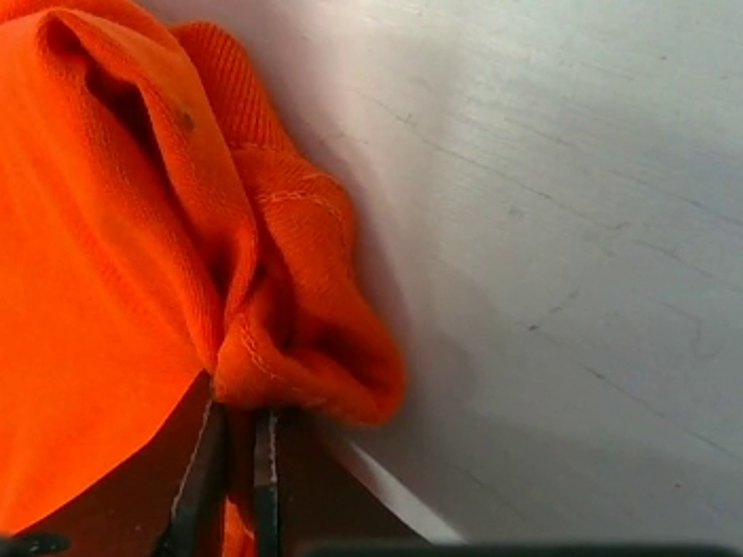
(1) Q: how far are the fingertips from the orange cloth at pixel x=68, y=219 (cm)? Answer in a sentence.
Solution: The orange cloth is located 4.4 cm from the end effector's fingertips.
